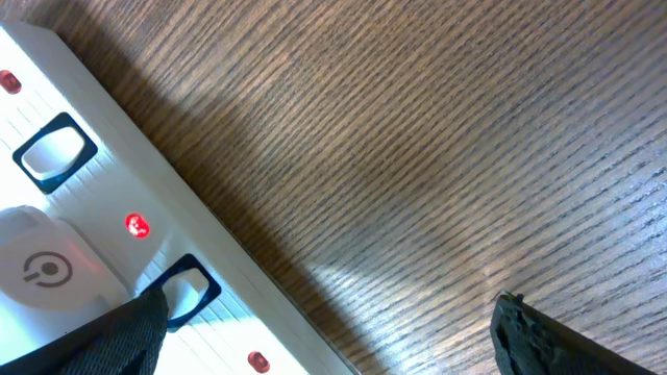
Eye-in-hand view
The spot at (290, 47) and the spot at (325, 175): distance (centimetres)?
3.9 centimetres.
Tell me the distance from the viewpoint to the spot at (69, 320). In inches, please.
2.9 inches.
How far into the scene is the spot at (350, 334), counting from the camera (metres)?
0.115 metres.
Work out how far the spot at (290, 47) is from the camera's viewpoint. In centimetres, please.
9.7 centimetres.
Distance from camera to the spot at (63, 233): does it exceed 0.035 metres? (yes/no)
Yes.
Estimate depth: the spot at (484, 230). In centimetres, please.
9.7 centimetres.
